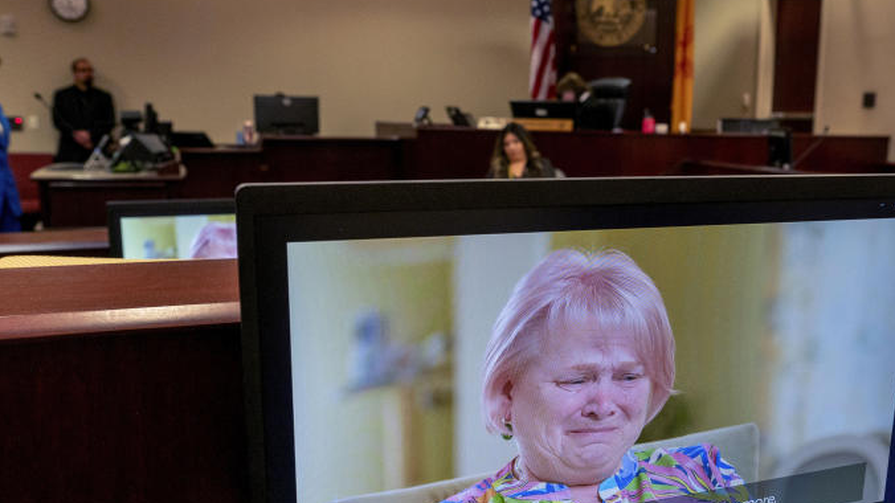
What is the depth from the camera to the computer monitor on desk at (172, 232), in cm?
175.5
